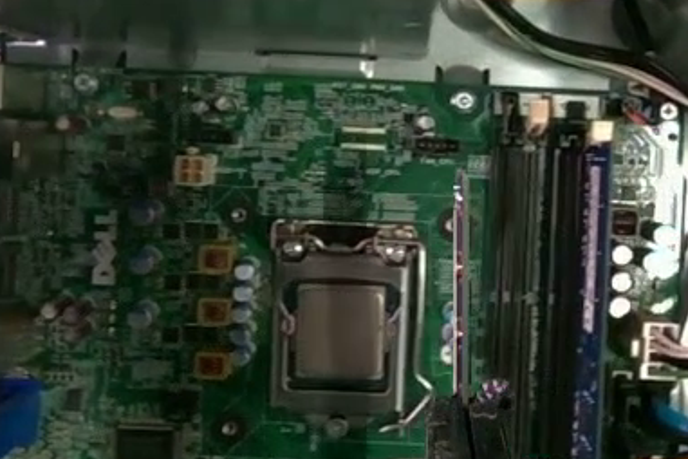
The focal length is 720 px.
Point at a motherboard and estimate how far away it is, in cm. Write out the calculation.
Pixel: (250, 261)
Endpoints: (14, 316), (606, 336)
Apparent size = sqrt((606 - 14)^2 + (336 - 316)^2) = 592 px
True size: about 19.9 cm
Depth = focal length * true size / apparent size = 720 * 19.9 / 592 = 24.2 cm
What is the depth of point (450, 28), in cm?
26.2
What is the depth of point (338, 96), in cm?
25.1
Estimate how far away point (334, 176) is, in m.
0.251
